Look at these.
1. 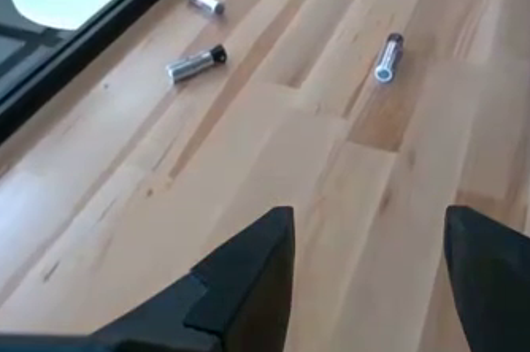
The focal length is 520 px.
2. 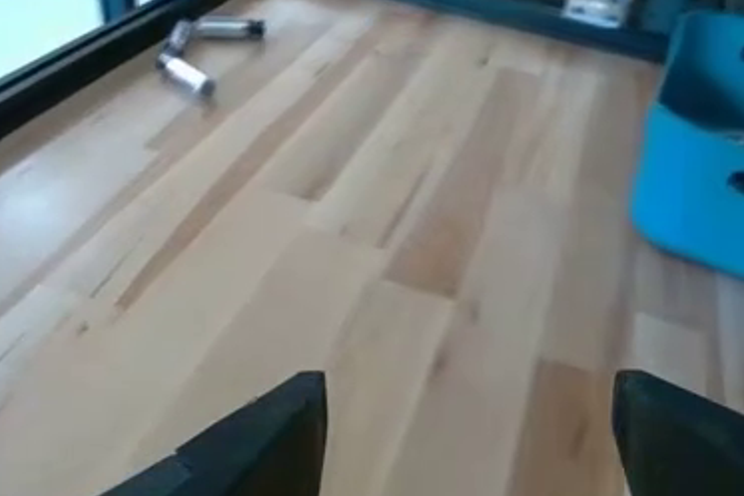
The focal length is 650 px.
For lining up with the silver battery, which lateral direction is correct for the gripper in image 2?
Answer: left
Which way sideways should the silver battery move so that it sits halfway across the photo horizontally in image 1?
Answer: left
